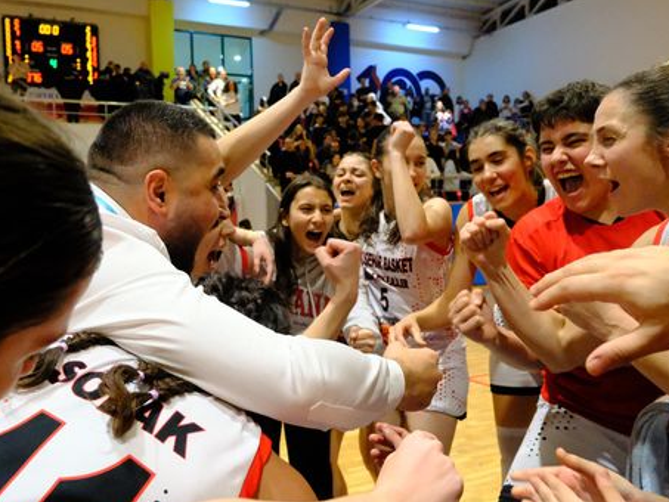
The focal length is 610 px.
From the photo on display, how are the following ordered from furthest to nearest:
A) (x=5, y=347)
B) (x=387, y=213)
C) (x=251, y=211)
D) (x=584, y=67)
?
1. (x=584, y=67)
2. (x=251, y=211)
3. (x=387, y=213)
4. (x=5, y=347)

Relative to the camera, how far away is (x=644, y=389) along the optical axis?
5.84 feet

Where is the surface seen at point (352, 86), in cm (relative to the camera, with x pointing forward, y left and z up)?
(1829, -52, 492)

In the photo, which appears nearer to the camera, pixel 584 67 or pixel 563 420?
pixel 563 420

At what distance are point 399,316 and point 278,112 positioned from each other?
4.61 ft

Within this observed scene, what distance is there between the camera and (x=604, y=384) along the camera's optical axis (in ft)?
5.90

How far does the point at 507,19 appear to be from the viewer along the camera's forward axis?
1928 cm

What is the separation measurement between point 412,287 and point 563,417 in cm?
134

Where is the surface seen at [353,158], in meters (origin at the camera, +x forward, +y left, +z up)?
(3.69, -0.11, 0.56)

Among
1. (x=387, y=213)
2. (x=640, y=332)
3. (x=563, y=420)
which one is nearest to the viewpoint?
(x=640, y=332)

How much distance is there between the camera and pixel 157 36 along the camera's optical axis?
15.2 m

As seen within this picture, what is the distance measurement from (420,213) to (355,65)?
16.4 meters

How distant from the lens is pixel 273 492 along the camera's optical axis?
111 cm

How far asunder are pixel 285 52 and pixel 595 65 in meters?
8.39

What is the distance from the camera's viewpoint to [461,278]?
282cm

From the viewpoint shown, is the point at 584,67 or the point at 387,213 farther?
the point at 584,67

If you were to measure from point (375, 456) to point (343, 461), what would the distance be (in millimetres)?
2777

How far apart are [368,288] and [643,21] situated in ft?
50.3

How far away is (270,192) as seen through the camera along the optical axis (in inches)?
497

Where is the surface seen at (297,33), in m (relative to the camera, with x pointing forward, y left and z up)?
(17.44, 1.07, 6.25)

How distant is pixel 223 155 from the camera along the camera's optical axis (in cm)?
216

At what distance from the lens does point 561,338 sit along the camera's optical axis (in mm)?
1783

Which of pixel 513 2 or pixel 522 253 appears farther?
pixel 513 2
